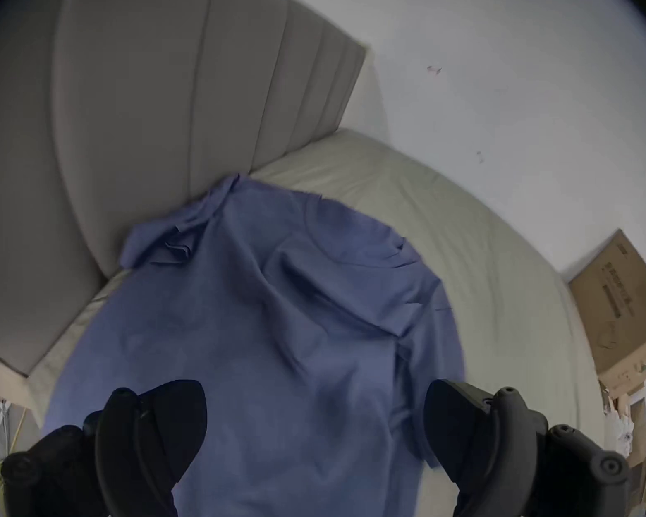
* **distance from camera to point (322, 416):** 167 millimetres
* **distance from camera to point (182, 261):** 219 millimetres
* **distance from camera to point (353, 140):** 729 millimetres
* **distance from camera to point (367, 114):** 846 millimetres
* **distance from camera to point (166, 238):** 219 millimetres
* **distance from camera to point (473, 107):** 668 millimetres
